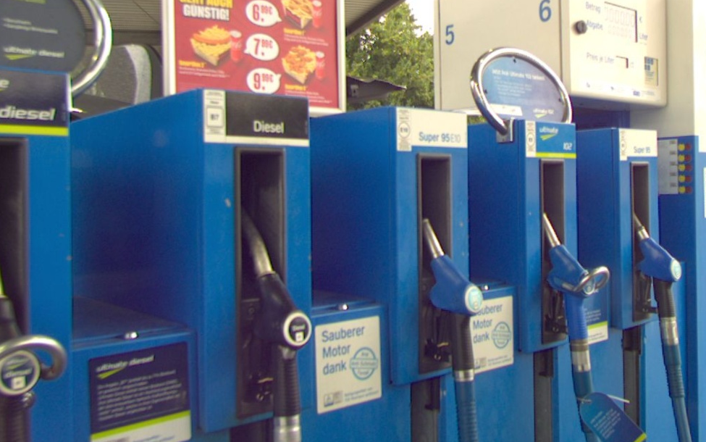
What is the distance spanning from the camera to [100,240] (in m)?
2.30

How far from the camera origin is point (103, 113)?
3.60 ft

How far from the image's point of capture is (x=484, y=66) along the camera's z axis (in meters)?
1.80

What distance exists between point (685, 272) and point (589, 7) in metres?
13.1

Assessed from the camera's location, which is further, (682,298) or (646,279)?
(646,279)

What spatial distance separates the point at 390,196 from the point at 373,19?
1.86 ft

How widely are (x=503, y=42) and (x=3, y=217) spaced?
1.33m

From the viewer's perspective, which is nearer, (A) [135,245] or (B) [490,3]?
(B) [490,3]

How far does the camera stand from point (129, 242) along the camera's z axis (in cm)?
245

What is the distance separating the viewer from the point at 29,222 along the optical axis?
1.37 m

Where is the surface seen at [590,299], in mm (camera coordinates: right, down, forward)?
(3444, 1091, 10225)

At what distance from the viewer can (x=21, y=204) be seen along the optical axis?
147 centimetres

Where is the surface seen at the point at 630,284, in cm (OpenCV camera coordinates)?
(456, 100, 1156)

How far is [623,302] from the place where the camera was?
32.6 ft

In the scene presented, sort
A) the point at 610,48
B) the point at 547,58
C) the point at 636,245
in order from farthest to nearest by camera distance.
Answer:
the point at 636,245, the point at 547,58, the point at 610,48

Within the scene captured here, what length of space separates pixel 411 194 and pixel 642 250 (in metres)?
19.3

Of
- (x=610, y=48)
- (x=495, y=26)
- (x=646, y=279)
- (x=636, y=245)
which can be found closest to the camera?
(x=610, y=48)

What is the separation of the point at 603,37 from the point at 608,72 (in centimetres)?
8

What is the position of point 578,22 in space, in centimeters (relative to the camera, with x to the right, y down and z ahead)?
(57, -48, 176)

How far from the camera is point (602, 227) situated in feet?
99.5

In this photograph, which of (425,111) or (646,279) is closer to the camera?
(425,111)

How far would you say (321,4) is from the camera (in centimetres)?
151

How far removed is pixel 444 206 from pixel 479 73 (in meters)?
0.36
